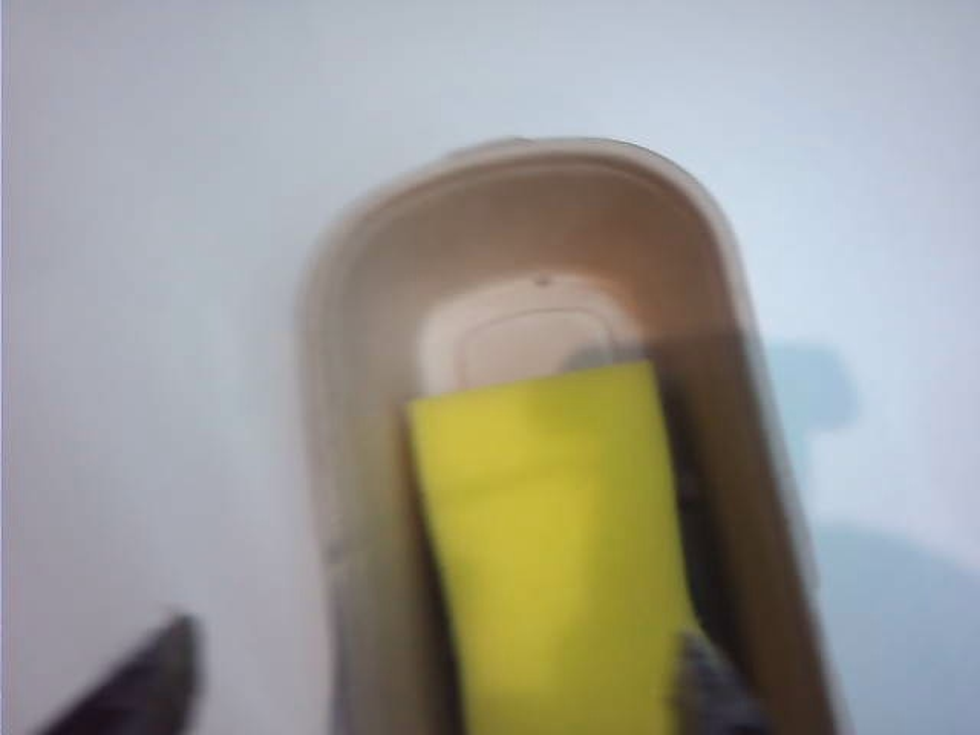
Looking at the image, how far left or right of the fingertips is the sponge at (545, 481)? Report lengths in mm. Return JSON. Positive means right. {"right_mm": 20}
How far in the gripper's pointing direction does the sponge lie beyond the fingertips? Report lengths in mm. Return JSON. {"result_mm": 77}
